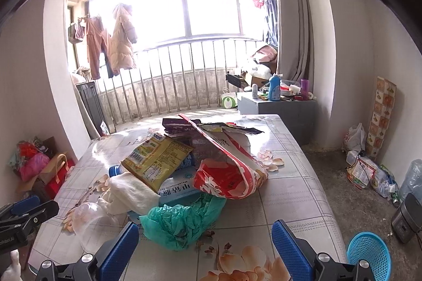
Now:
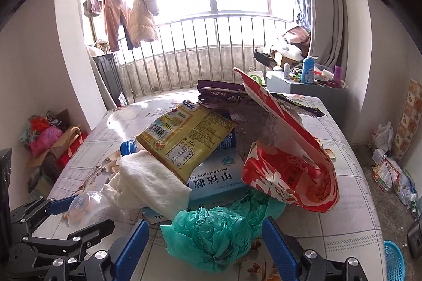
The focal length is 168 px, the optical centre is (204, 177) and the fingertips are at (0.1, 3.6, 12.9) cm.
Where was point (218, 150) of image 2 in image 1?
[182, 168]
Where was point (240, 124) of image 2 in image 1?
[196, 148]
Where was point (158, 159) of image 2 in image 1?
[137, 177]
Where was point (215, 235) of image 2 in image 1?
[172, 219]
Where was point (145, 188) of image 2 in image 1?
[129, 196]
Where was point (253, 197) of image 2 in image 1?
[204, 199]
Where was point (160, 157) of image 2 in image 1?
[138, 176]
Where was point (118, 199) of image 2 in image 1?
[109, 208]
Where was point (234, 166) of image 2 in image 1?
[192, 179]
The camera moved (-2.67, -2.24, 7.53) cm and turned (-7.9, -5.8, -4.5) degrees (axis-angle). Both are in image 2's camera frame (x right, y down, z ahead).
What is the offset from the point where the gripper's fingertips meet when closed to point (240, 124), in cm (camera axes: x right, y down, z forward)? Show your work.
Same point in image 1: (196, 148)
Lens distortion: small
Corrected for the turn = (196, 148) rotated by (7.9, 5.8, 4.5) degrees = (216, 123)
Shift in x = 216 - 240 = -24 px
Pixels from centre = 216 - 204 = 12 px
Depth = (focal length · move right - pixels from centre · move ahead) / shift = (168 · (-2.67) - 12 · 7.53) / (-24) = (-448.56 - 90.36) / (-24) = -538.92 / (-24) = 22.5 cm
Right of the camera ≈ 5.1 cm
Down from the camera ≈ -7.4 cm
From the fingertips = (right, down, depth) - fingertips = (5.1, -7.4, 22.5) - (0.1, 3.6, 12.9) = (5.0, -11.0, 9.6) cm
Between the fingers? no
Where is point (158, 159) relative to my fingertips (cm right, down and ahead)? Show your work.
Same point in image 1: (137, 177)
Lens distortion: small
Corrected for the turn = (137, 177) rotated by (7.9, 5.8, 4.5) degrees = (156, 150)
Shift in y = 150 - 159 = -9 px, too small to triangulate
Estimated depth ≈ 18.9 cm
Right of the camera = (x - centre x) · depth / focal length = (158 - 204) · 18.9 / 168 = -5.2 cm
Down from the camera = (y - centre y) · depth / focal length = (159 - 177) · 18.9 / 168 = -2.0 cm
From the fingertips = (right, down, depth) - fingertips = (-5.2, -2.0, 18.9) - (0.1, 3.6, 12.9) = (-5.3, -5.6, 6.0) cm
Between the fingers? no
